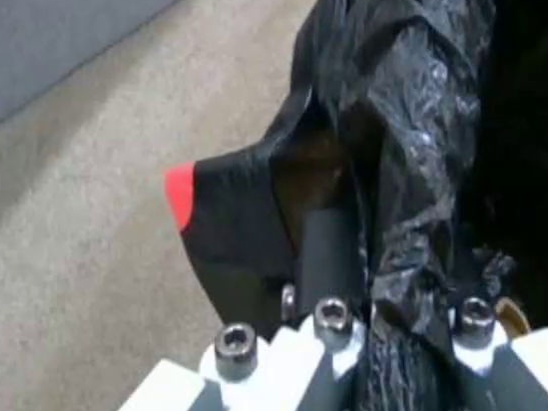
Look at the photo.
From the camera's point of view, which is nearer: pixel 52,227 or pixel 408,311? pixel 408,311
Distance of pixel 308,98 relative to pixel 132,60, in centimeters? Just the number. 57.0
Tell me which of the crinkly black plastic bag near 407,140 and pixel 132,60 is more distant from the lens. pixel 132,60
